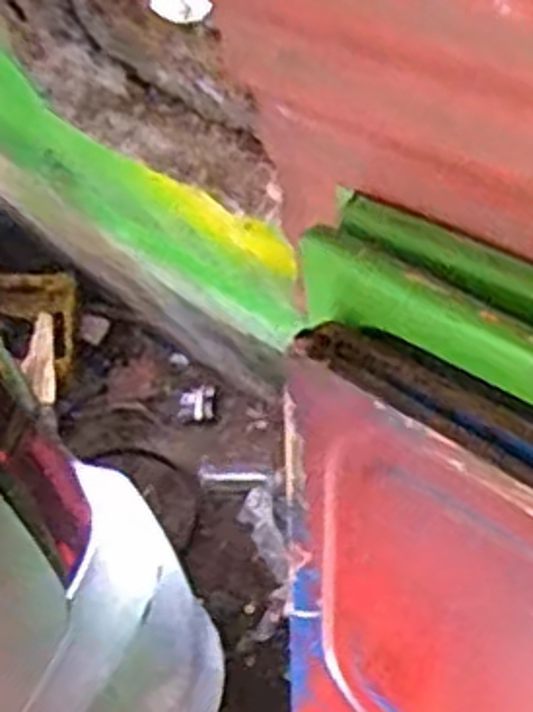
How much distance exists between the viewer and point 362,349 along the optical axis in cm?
79.0

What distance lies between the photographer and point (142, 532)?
1.186 meters

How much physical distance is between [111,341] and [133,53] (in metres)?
0.822

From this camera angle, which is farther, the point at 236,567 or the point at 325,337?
the point at 236,567

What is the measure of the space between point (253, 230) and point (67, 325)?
890mm

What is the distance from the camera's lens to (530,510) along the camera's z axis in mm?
658

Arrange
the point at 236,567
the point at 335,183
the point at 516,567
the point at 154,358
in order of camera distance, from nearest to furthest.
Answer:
the point at 516,567, the point at 335,183, the point at 236,567, the point at 154,358

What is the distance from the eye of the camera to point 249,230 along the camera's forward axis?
53.19 inches

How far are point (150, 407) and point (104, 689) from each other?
3.364 feet

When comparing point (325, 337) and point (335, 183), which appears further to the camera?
point (335, 183)

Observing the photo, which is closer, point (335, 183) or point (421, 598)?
point (421, 598)

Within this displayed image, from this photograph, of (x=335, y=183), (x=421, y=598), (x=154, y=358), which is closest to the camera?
(x=421, y=598)

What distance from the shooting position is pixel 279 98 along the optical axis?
2.882 ft

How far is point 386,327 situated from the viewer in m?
0.796

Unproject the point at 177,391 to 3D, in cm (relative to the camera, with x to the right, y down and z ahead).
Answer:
(-16.6, 7.1, 211.9)

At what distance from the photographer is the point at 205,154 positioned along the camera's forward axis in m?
1.373

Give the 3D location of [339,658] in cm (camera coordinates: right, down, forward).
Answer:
(6.0, 25.4, 89.7)

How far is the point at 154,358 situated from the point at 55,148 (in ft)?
1.654

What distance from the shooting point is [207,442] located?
2.059m

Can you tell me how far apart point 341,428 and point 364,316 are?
88 millimetres

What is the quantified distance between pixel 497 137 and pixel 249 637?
122.7cm

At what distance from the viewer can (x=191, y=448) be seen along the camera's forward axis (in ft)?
6.773

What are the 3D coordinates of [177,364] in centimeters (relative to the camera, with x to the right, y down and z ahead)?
(-16.5, 2.0, 211.8)
